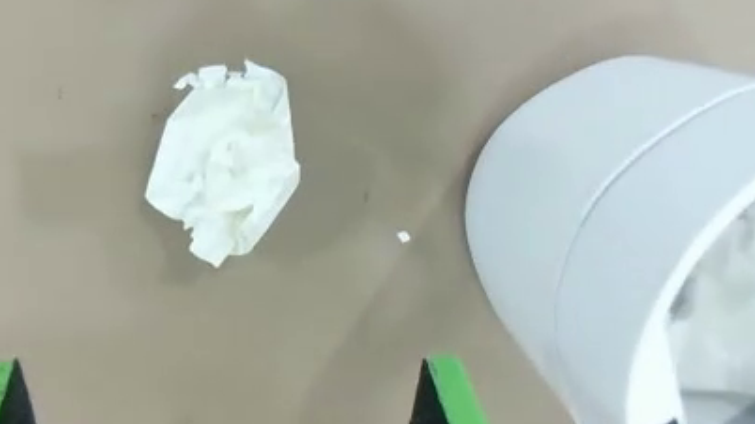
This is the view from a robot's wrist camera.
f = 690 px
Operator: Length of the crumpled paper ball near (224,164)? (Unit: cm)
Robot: 7.4 cm
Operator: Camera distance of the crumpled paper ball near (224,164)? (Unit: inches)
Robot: 9.3 in
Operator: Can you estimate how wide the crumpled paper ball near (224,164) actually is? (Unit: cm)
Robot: 5.2 cm
